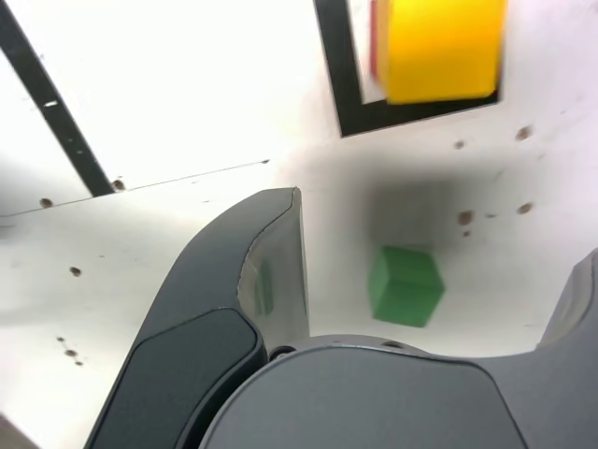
Depth-wise, of point column 50, row 150 and point column 147, row 39, the nearer is point column 147, row 39.
The depth of point column 400, row 231 exceeds that of point column 225, row 69 by 51 mm.
Between point column 303, row 121 and point column 421, row 246, the object deeper in the scene is point column 421, row 246.
Point column 519, row 189 is at a depth of 246 mm.
The Euclidean distance from point column 50, row 150 to point column 303, row 121 measures 179 mm.
The distance separating point column 519, row 189 and point column 225, row 69 is roughly 208 mm.
